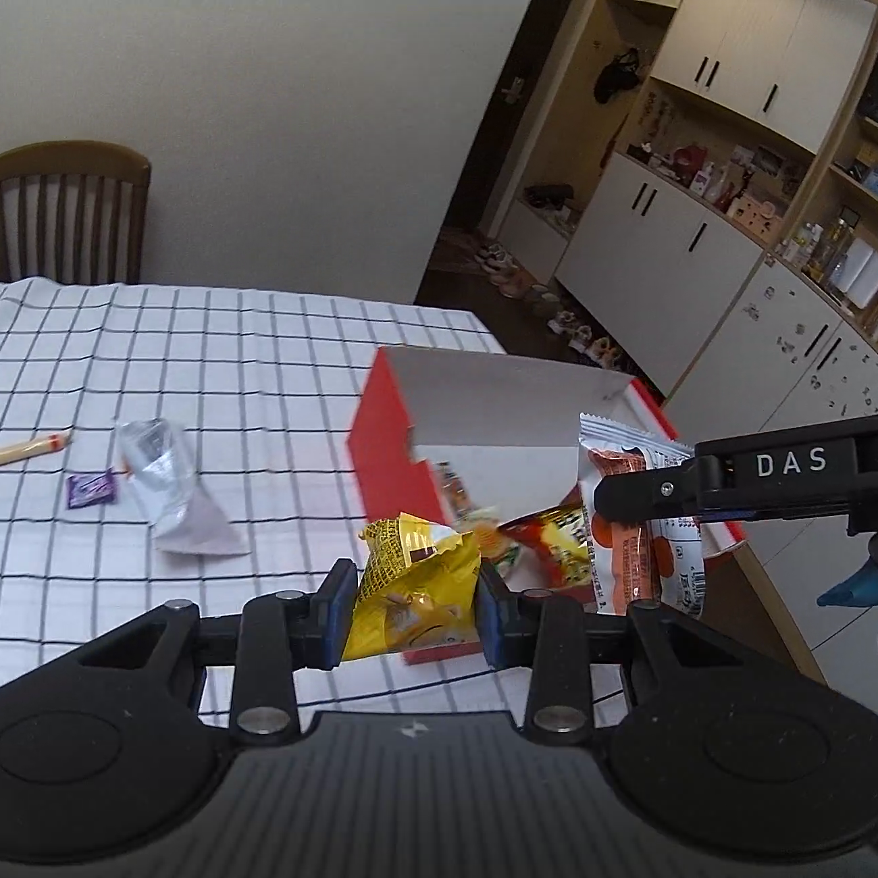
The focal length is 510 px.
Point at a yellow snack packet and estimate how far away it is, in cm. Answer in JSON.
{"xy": [416, 592], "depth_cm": 13.9}
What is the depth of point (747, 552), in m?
1.671
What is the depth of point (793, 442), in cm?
11.0
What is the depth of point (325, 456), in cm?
43.7
